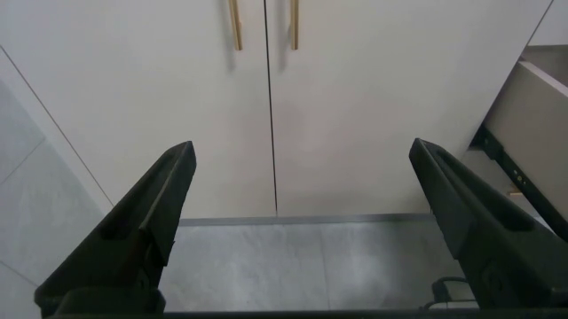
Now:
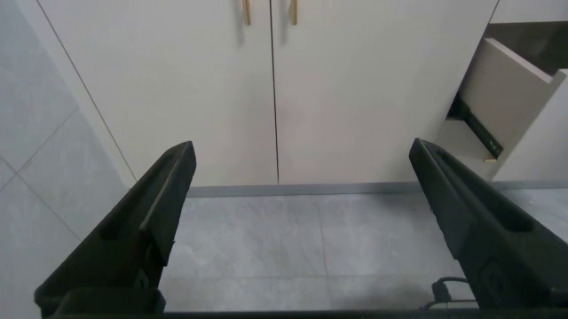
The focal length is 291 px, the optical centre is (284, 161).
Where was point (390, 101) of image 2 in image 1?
[404, 131]
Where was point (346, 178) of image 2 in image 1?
[352, 209]
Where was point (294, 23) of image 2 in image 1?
[294, 46]
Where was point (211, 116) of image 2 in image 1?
[199, 148]
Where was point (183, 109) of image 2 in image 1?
[166, 141]
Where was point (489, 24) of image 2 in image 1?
[527, 46]
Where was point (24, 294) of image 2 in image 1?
out of view
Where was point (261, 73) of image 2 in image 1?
[255, 101]
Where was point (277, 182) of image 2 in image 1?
[275, 214]
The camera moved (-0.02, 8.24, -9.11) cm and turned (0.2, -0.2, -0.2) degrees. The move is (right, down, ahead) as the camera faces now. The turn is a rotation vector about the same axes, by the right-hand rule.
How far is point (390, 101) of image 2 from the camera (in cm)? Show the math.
Match in image 1: (404, 131)
Lens distortion: small
Without the rotation = (404, 131) rotated by (-0.2, 0.2, 0.2) degrees = (405, 132)
Shift in y = 132 − 101 = 31 px
Pixels from centre = 132 − 161 = -29 px
Depth = (focal length × move down − pixels from centre × move ahead) / shift = (291 × 8.24 − (-29) × (-9.11)) / 31 = (2397.84 − 264.19) / 31 = 2133.65 / 31 = 68.8 cm
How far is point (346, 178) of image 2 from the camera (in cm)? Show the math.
Match in image 1: (352, 209)
Lens distortion: small
Without the rotation = (352, 209) rotated by (-0.2, 0.2, 0.2) degrees = (353, 210)
Shift in y = 210 − 178 = 32 px
Pixels from centre = 210 − 161 = 49 px
Depth = (focal length × move down − pixels from centre × move ahead) / shift = (291 × 8.24 − 49 × (-9.11)) / 32 = (2397.84 − (-446.39)) / 32 = 2844.23 / 32 = 88.9 cm
